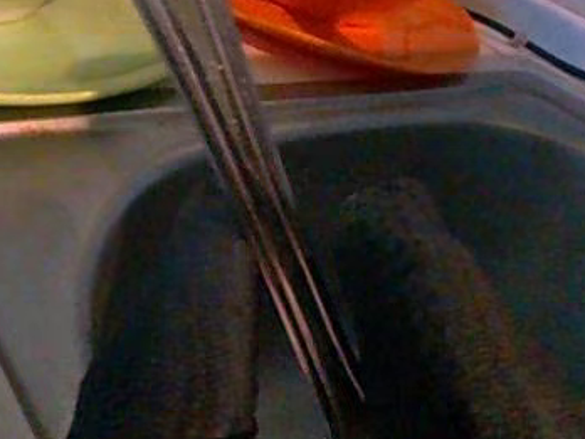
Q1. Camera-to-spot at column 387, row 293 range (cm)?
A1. 7.9

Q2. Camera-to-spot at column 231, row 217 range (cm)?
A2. 8.2

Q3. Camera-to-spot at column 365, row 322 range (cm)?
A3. 8.2

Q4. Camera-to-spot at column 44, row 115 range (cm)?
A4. 21.9

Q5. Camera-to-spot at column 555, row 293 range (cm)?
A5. 40.4

